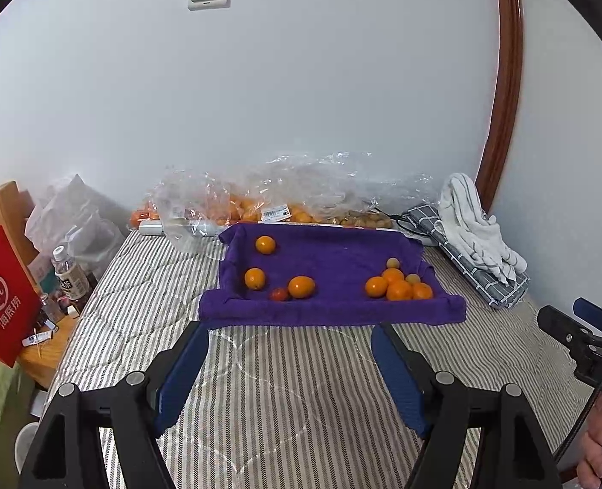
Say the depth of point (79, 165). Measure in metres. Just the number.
0.481
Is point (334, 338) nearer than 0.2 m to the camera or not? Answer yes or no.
No
